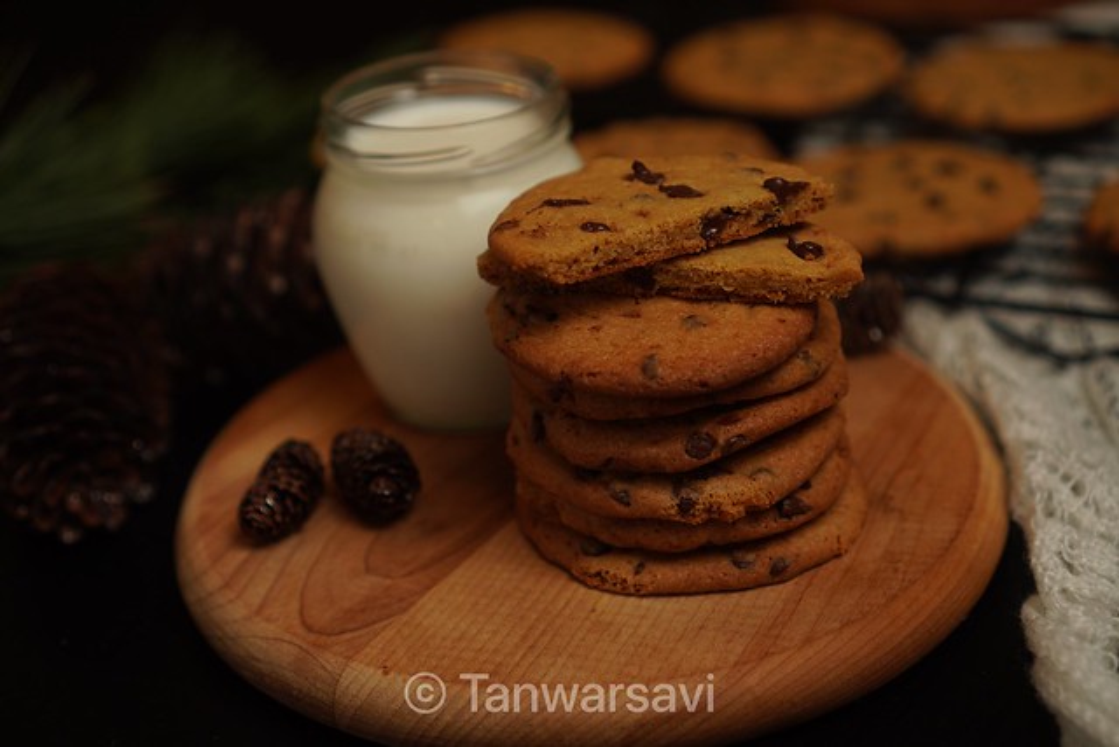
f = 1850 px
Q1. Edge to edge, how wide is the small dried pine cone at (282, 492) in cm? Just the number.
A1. 1.4

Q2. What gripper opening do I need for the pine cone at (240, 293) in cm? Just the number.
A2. 5.2

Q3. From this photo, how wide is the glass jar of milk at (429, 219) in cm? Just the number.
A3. 6.2

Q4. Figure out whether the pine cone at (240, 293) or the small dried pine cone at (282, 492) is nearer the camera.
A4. small dried pine cone

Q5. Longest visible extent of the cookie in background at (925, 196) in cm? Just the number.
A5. 7.4

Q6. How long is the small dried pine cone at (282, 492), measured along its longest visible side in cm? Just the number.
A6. 2.5

